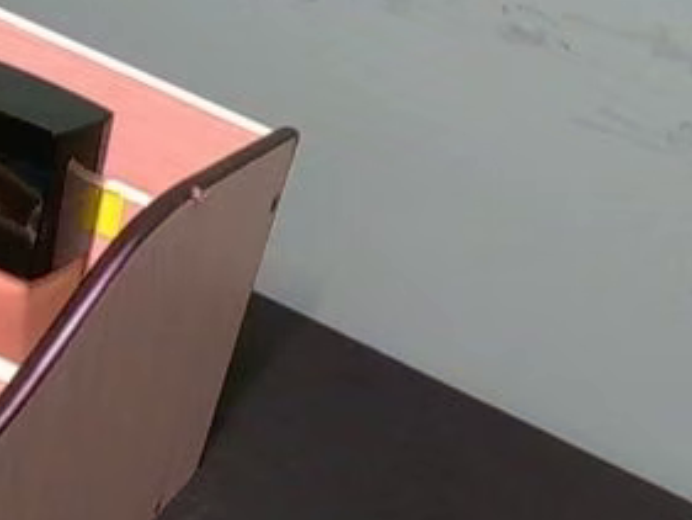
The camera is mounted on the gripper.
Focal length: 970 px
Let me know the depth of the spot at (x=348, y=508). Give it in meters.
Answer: Roughly 0.367 m from the viewpoint.
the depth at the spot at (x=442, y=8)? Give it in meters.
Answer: Close to 0.425 m.
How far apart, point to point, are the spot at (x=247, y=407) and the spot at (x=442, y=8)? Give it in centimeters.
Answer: Roughly 19.1 cm.
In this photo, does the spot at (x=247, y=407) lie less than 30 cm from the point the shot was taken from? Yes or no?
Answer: no
